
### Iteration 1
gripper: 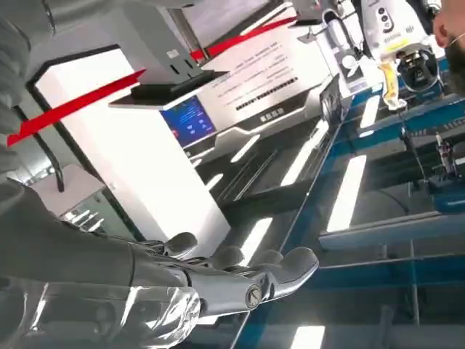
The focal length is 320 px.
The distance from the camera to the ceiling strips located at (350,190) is 2.96 m.
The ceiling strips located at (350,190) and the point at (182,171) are 1.82 m apart.

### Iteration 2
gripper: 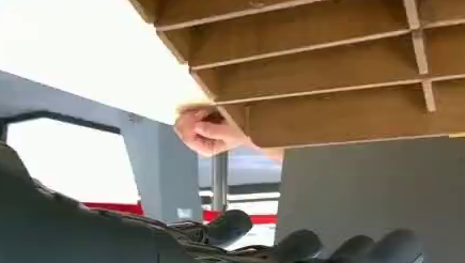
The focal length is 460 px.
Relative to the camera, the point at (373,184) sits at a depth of 0.34 m.

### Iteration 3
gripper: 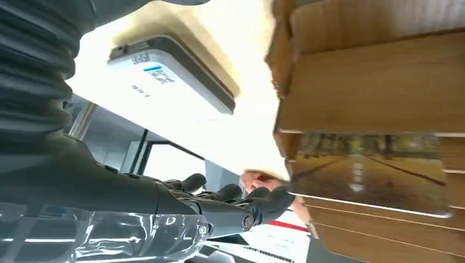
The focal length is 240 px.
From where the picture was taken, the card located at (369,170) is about 0.09 m away.
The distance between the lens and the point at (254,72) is 0.22 m.
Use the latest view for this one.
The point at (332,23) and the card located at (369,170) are 0.08 m apart.
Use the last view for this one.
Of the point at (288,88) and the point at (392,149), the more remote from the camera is the point at (288,88).
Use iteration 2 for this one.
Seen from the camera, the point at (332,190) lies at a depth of 0.35 m.
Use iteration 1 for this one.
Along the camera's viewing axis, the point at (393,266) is 2.14 m out.
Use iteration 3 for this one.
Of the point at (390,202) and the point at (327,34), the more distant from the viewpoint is the point at (327,34).
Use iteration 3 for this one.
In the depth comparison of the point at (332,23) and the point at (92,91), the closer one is the point at (332,23).
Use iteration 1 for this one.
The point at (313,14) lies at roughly 2.74 m from the camera.
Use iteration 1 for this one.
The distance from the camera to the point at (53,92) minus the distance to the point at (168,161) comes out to -0.74 m.
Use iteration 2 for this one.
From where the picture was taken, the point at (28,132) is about 3.12 m away.
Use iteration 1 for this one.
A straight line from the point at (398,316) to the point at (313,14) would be 2.45 m long.
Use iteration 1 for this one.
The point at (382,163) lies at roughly 3.19 m from the camera.
